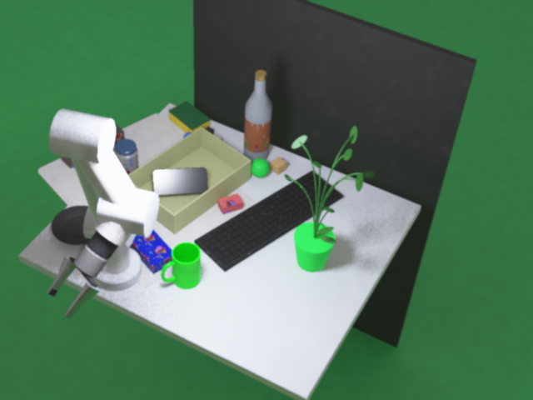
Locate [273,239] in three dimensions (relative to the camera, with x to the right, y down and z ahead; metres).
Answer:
(0.019, 0.107, 2.397)

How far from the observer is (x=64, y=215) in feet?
7.929

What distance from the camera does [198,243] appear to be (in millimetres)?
2369

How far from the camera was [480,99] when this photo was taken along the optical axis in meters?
4.306

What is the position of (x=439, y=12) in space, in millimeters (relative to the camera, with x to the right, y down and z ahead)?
(934, -1015, 4804)

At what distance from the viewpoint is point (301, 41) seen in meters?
2.576

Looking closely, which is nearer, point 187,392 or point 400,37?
point 400,37

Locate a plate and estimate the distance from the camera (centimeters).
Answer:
[70, 225], 240.2 centimeters

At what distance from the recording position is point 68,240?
7.729 ft

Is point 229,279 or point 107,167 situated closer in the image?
point 107,167

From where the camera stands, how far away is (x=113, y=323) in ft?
10.796

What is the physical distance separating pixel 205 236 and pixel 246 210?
14.9 cm

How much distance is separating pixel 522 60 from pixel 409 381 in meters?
2.081

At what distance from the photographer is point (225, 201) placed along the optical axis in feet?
8.075

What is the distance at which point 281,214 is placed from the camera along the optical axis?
2.452 m

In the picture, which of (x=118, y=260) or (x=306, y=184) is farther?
(x=306, y=184)

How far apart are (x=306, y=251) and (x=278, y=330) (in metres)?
0.214

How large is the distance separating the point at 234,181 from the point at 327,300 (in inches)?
17.86
